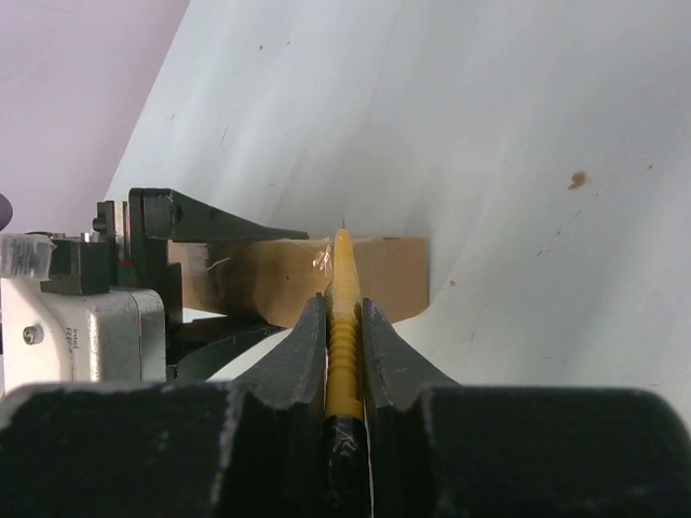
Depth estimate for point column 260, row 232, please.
It's about 0.241 meters away.

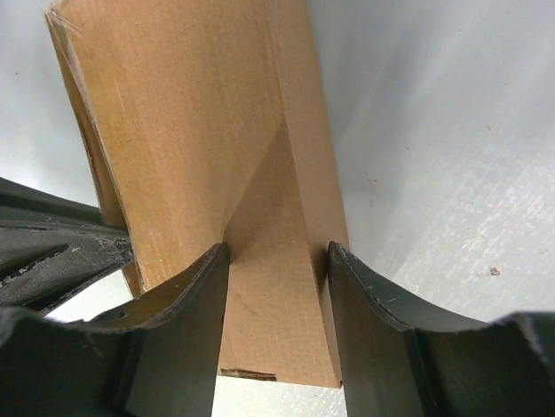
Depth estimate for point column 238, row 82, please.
It's about 0.131 meters away.

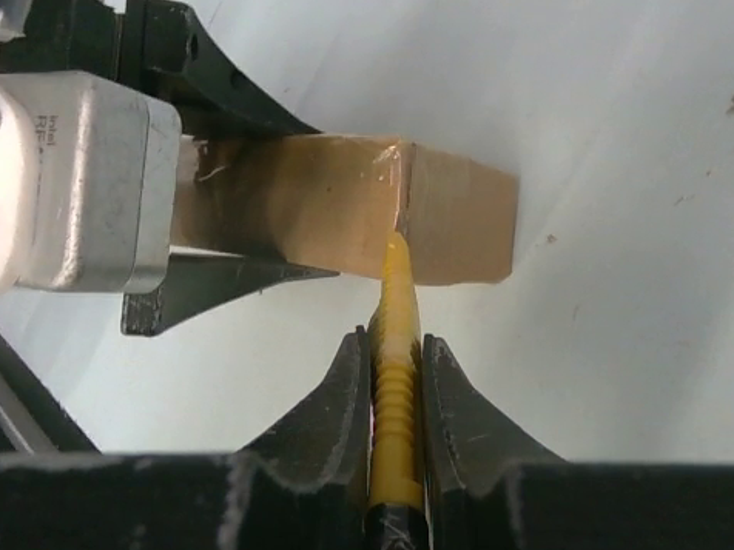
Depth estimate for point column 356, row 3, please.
It's about 0.390 meters away.

